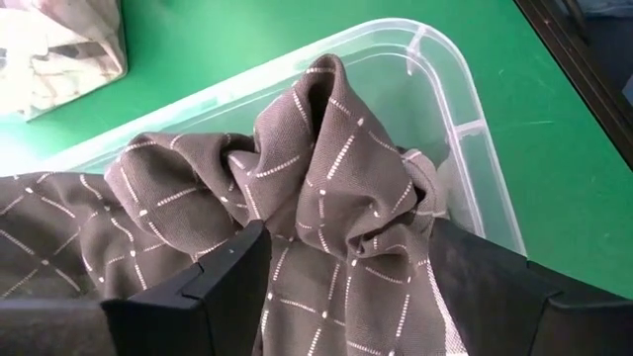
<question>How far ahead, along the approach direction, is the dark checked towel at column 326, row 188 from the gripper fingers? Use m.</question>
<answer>Approximately 0.025 metres.</answer>
